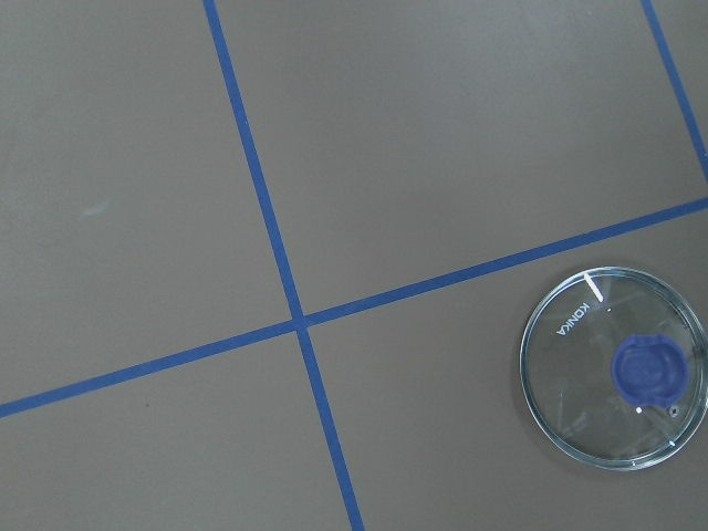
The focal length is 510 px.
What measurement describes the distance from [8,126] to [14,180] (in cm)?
4.9

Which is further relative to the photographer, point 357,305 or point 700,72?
point 700,72

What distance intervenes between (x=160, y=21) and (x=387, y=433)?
0.42 m

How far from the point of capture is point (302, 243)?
0.45m

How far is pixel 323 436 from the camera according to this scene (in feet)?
1.43

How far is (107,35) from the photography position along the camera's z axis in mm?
460

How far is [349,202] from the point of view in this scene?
457mm

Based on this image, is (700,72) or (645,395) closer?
(645,395)

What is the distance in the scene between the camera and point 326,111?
1.520ft

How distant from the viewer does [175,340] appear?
17.24 inches

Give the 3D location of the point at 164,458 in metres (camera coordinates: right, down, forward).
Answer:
(-0.158, 0.160, 0.429)

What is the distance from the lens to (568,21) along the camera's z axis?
483 millimetres

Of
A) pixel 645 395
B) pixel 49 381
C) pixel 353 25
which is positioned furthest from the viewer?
pixel 353 25

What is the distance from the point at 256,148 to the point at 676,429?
0.44 meters

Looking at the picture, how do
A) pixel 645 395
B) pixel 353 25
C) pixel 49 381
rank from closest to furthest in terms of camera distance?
pixel 645 395
pixel 49 381
pixel 353 25

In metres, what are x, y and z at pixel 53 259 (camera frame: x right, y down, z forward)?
(-0.257, -0.007, 0.439)

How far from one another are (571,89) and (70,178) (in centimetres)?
45.9

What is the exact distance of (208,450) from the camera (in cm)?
43.1

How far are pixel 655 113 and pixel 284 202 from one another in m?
0.35

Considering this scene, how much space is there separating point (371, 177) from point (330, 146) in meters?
0.05

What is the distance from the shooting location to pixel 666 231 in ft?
1.54

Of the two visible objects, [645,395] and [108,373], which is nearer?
[645,395]

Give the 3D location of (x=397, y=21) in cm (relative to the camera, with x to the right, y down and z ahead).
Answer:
(4.0, -22.8, 47.5)
